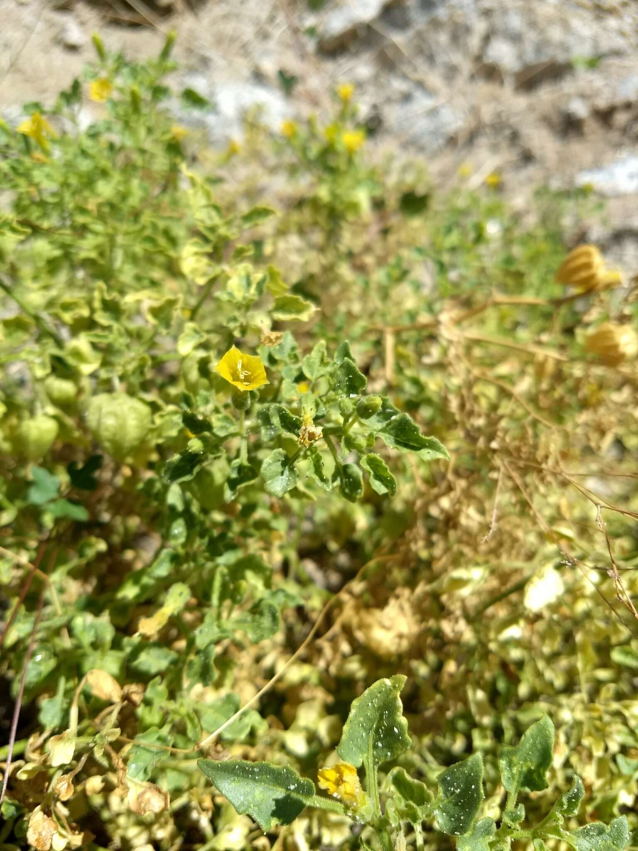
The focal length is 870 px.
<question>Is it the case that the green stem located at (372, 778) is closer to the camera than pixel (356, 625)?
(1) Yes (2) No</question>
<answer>1</answer>
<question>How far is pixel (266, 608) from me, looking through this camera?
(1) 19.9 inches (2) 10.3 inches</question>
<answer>2</answer>
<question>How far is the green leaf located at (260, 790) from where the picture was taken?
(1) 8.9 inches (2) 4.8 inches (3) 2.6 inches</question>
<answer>1</answer>
